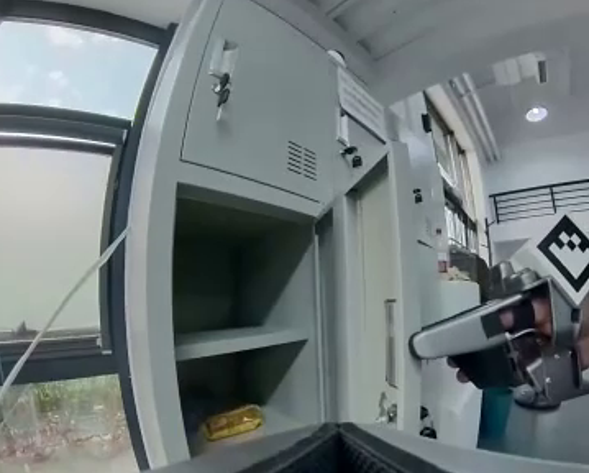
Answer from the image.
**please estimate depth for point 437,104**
around 432.8 centimetres

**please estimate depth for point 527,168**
around 469.8 centimetres

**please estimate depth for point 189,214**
around 43.9 centimetres

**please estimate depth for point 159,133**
around 32.4 centimetres

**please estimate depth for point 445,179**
around 355.6 centimetres

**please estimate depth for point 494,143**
around 515.5 centimetres

